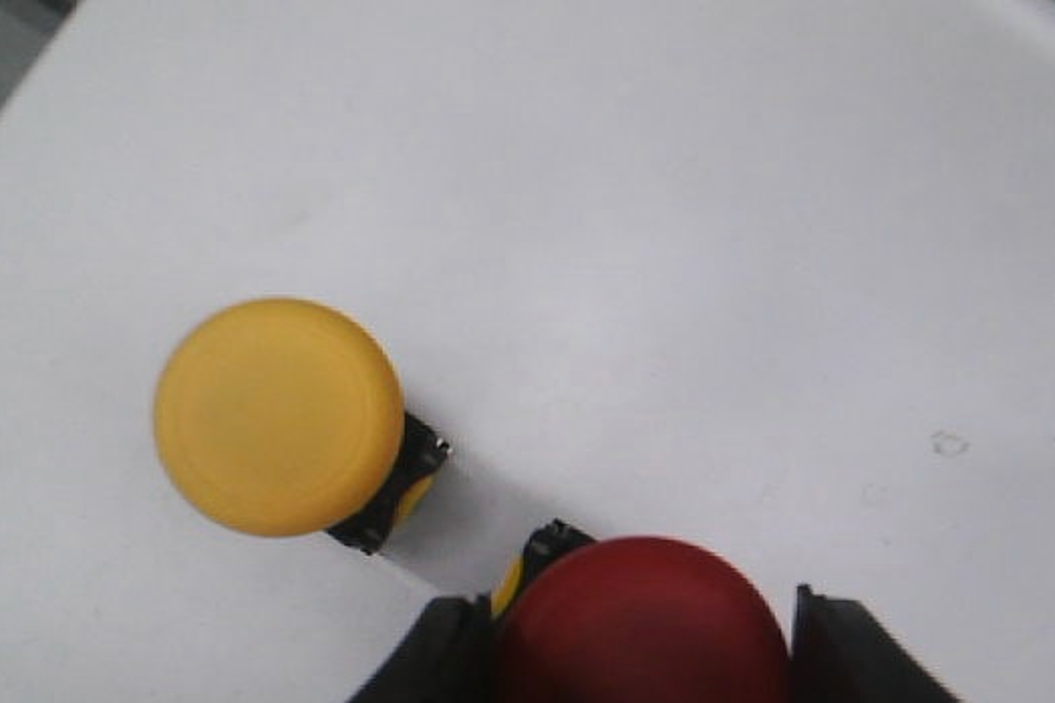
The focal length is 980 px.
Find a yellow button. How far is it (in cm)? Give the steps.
Position in the image: (278, 397)
Endpoints: (156, 416), (403, 416)
Size in the image = 403 − 156 = 247 px
Real size ≈ 3.8 cm
Depth = focal length × real size / size in the image = 980 × 3.8 / 247 = 15.1 cm
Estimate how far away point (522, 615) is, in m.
0.12
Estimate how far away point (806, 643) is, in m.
0.12
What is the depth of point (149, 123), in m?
0.24
